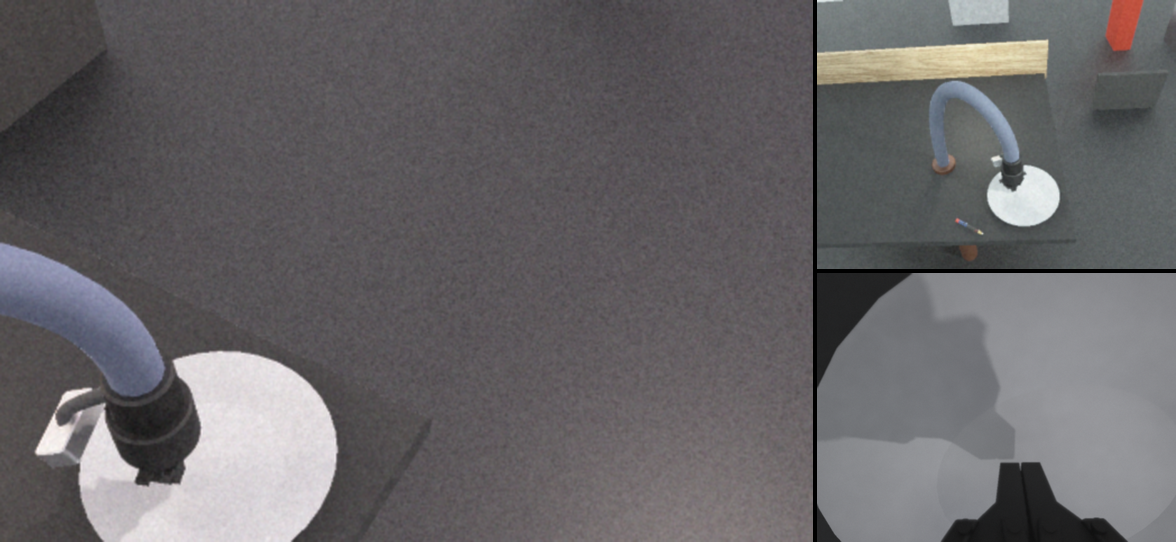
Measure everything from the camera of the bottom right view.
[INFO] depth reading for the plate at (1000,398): 8.6 cm
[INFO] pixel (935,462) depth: 10.2 cm
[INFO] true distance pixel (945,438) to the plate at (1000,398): 3.4 cm
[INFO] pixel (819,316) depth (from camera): 7.5 cm
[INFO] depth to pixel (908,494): 10.8 cm
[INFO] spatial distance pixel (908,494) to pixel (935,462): 2.6 cm
